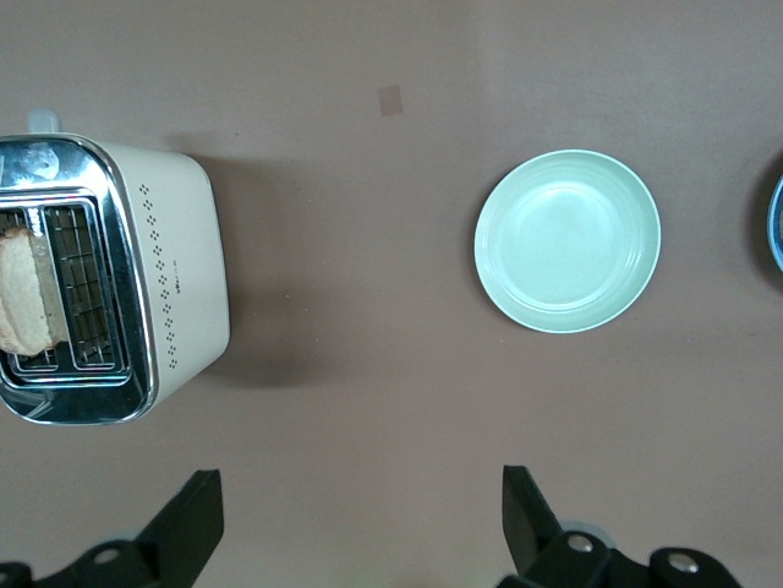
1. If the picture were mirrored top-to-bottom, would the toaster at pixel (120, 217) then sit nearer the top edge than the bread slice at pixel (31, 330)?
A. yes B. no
B.
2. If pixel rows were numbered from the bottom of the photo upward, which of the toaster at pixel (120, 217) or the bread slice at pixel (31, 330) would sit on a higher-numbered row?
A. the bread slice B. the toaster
B.
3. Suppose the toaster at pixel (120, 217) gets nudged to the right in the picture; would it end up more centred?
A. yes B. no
A.
